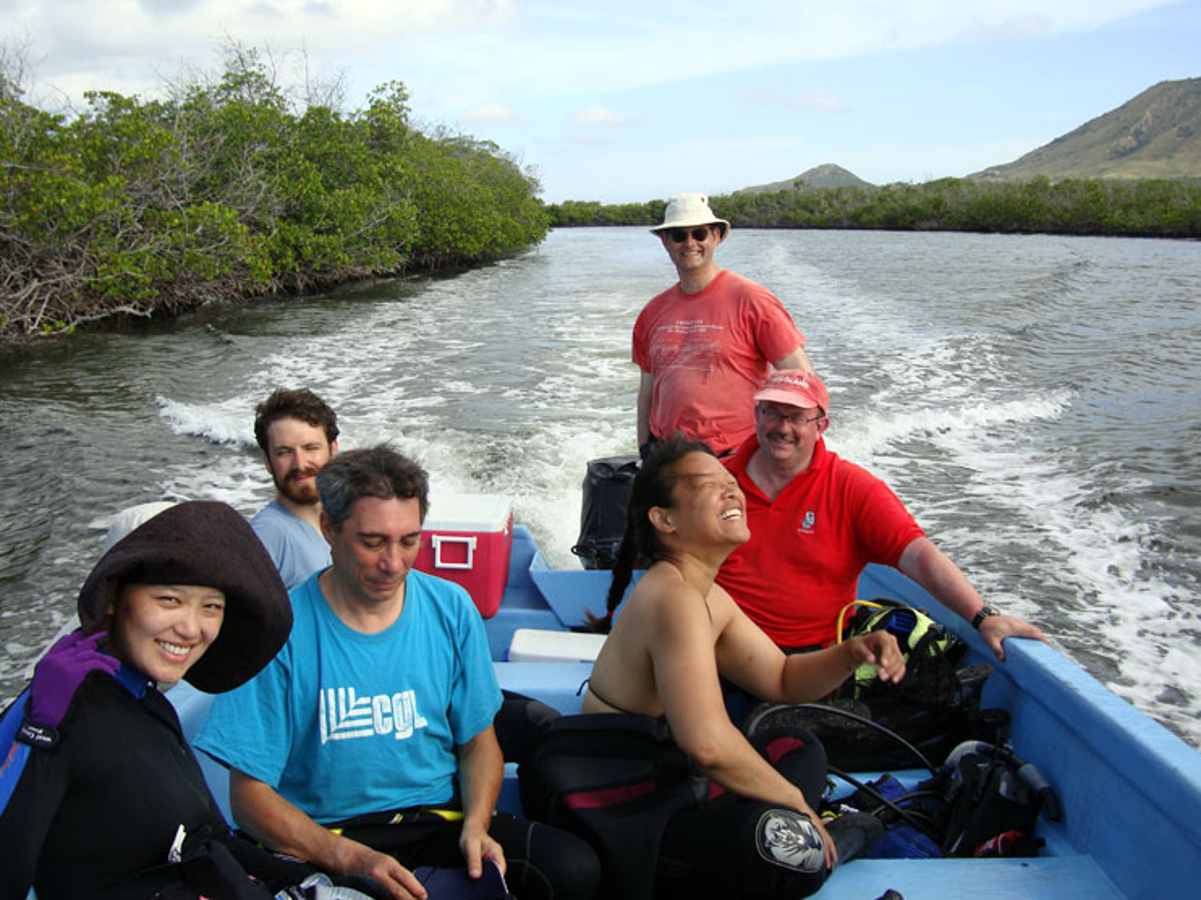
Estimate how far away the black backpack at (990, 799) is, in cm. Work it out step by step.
Opposite edges: (939, 800), (1059, 800)
Real span ~ 29.7 cm
Span in the image = 1059 - 939 = 120 px
Focal length ~ 970 px
Depth = focal length * real span / span in the image = 970 * 29.7 / 120 = 240.1 cm
